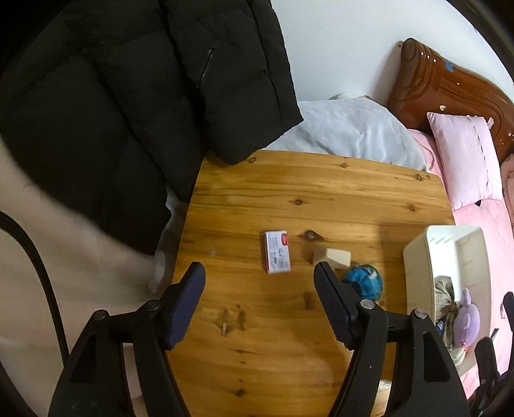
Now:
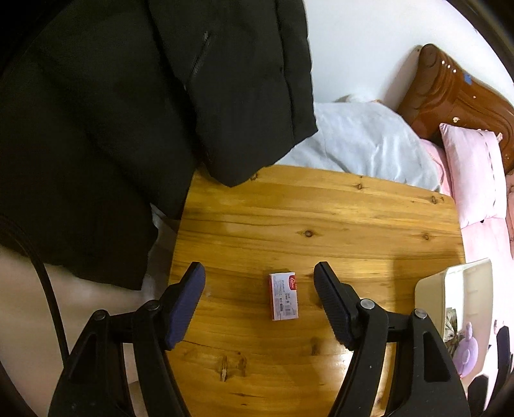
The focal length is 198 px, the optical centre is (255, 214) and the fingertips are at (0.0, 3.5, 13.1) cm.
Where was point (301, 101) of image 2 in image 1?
[284, 95]
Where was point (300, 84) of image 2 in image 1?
[282, 82]
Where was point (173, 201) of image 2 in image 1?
[186, 179]
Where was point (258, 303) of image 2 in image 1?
[255, 259]
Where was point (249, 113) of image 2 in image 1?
[243, 105]
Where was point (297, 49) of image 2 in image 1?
[276, 55]
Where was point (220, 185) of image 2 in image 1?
[224, 166]
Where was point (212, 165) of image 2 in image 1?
[217, 147]
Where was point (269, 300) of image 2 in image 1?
[264, 255]
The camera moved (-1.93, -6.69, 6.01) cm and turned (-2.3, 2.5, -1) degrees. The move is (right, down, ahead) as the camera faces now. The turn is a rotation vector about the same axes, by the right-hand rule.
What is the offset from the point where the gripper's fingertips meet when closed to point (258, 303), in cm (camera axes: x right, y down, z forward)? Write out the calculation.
Match in image 1: (255, 259)
Lens distortion: too large to triangulate
Estimated depth ≈ 26.5 cm
Right of the camera ≈ 0.5 cm
Down from the camera ≈ 12.8 cm
Offset = (right, down, depth) − fingertips = (0.5, 12.8, 26.5) − (0.0, 3.5, 13.1) = (0.5, 9.3, 13.4) cm
Between the fingers? no
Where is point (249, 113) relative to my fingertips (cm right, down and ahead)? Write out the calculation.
Match in image 1: (243, 105)
Lens distortion: too large to triangulate
Estimated depth ≈ 20.2 cm
Right of the camera ≈ -0.7 cm
Down from the camera ≈ -11.4 cm
Offset = (right, down, depth) − fingertips = (-0.7, -11.4, 20.2) − (0.0, 3.5, 13.1) = (-0.7, -14.9, 7.1) cm
Between the fingers? no
